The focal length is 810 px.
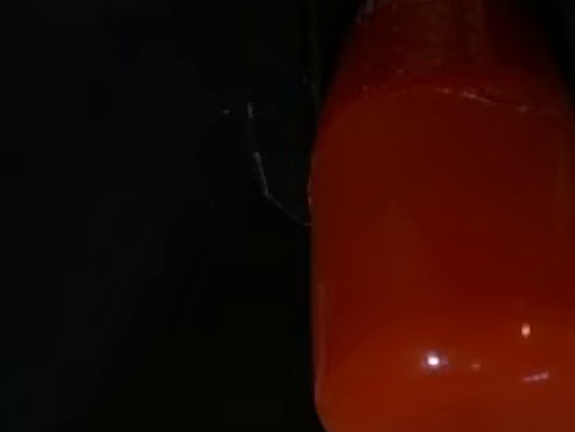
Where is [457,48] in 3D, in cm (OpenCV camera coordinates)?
(1.4, -1.4, 6.9)

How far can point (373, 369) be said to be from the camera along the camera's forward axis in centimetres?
6.2

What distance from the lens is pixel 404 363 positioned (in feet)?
0.200

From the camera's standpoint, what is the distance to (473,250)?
60 millimetres

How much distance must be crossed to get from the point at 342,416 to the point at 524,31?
0.037 meters

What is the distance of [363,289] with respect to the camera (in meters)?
0.063

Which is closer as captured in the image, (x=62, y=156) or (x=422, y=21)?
(x=422, y=21)

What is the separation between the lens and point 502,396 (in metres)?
0.063

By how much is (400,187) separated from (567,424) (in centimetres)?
2.6

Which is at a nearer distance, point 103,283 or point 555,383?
point 555,383

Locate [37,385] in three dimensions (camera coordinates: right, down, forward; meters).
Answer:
(-0.216, 0.148, 0.706)

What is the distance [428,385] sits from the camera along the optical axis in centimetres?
6.2

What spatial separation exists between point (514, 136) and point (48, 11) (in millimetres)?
670

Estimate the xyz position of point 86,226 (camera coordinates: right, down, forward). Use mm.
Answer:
(-165, 10, 690)

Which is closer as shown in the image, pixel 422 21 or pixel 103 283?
pixel 422 21

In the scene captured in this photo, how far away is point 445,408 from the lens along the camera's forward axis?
6.6 centimetres

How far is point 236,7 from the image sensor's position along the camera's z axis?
70 millimetres

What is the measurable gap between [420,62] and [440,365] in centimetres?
2.6

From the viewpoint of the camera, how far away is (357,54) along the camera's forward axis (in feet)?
0.240
